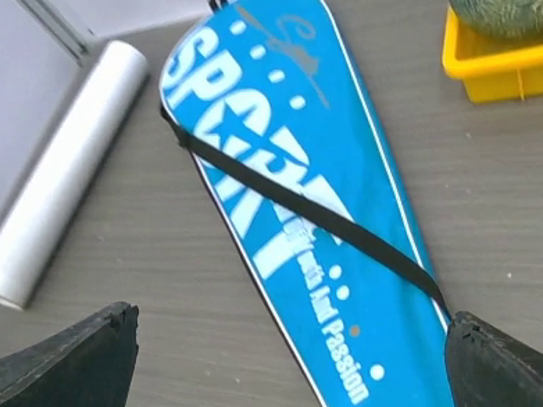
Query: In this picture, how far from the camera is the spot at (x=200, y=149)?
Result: Around 64 cm
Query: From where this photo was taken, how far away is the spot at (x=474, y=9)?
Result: Around 46 cm
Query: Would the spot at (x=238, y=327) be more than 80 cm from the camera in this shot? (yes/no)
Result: No
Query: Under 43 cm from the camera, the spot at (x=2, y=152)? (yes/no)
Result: No
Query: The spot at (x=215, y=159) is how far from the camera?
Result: Around 62 cm
